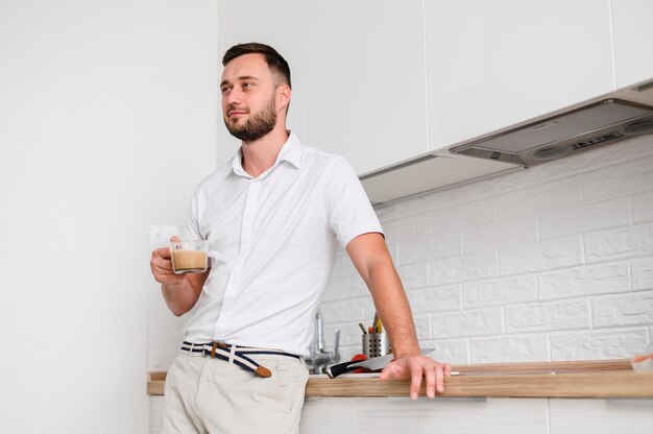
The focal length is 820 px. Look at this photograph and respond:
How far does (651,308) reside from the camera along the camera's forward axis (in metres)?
2.09

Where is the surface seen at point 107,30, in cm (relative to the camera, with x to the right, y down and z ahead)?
(-88, -75, 329)

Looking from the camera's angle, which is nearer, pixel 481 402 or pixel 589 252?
pixel 481 402

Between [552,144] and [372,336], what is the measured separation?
922mm

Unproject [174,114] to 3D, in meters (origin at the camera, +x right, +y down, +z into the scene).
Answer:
(-0.63, -0.43, 3.41)

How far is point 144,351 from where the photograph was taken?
124 inches

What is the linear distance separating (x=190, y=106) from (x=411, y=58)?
54.7 inches

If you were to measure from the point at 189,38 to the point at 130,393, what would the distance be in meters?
1.50

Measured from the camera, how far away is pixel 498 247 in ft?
8.36

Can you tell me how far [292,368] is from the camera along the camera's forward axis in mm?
1977

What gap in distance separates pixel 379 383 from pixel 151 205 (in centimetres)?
177

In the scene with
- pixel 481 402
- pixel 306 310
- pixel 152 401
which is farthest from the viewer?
pixel 152 401

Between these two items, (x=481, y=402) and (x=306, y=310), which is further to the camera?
(x=306, y=310)

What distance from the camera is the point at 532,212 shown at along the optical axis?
245 cm

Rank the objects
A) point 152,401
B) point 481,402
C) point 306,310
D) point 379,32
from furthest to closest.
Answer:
1. point 152,401
2. point 379,32
3. point 306,310
4. point 481,402

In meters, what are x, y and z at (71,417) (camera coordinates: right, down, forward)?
(-0.92, 0.72, 2.96)

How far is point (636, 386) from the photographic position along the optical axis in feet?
4.07

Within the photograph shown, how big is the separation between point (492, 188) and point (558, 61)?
2.54 feet

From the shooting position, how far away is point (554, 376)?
138 centimetres

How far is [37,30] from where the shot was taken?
313 centimetres

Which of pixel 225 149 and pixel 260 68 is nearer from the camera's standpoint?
pixel 260 68

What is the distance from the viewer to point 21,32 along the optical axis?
3.10 meters

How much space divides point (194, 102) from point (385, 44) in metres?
1.25
